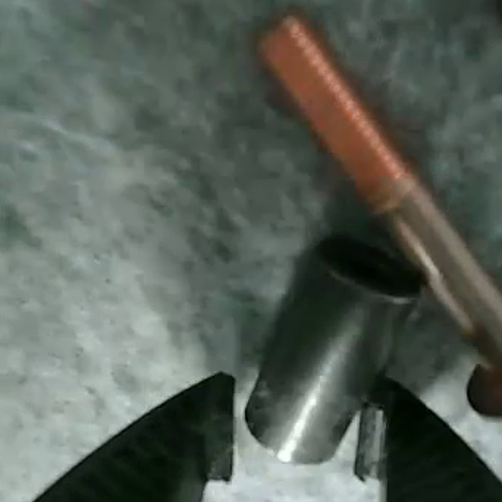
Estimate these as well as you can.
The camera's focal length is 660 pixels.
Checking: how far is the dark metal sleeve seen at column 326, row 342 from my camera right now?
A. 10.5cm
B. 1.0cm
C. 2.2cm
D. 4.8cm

A

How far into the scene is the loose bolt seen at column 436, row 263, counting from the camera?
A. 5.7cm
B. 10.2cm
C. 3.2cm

B

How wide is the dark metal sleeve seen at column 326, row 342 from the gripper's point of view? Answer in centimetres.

2.0cm.

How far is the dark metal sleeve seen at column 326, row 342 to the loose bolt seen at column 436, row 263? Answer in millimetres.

21mm.

